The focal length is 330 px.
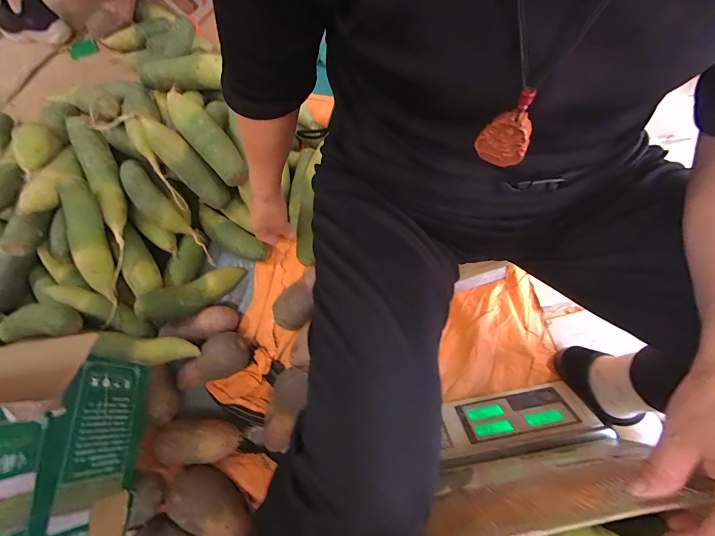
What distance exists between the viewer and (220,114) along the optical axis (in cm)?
67.3

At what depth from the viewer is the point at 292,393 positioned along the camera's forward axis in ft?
1.82

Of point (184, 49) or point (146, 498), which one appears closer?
point (146, 498)

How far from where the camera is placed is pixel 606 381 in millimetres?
494

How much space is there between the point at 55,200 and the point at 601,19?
0.76 m

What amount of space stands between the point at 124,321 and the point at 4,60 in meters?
0.97

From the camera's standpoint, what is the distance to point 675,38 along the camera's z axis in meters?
0.17

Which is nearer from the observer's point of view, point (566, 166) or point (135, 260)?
point (566, 166)

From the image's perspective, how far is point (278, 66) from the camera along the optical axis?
0.30 m

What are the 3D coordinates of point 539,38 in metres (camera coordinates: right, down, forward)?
(0.095, -0.119, 0.173)

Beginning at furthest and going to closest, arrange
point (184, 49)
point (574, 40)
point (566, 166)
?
point (184, 49) > point (566, 166) > point (574, 40)

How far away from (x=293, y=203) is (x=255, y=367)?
329 millimetres

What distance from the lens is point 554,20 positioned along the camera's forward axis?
0.17 m

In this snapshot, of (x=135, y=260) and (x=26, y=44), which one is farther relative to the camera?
(x=26, y=44)

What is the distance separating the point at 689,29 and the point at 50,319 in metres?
0.78

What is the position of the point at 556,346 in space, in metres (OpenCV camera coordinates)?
(0.375, 0.148, 0.627)

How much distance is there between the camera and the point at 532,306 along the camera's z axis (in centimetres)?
66.0

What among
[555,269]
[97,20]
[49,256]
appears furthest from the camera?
[97,20]

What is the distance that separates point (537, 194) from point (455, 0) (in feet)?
0.58

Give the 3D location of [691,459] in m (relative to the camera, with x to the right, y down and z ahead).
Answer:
(0.225, 0.129, 0.225)

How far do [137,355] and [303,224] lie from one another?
359mm

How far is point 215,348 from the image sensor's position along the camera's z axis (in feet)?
1.93

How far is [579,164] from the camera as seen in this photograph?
0.921 ft
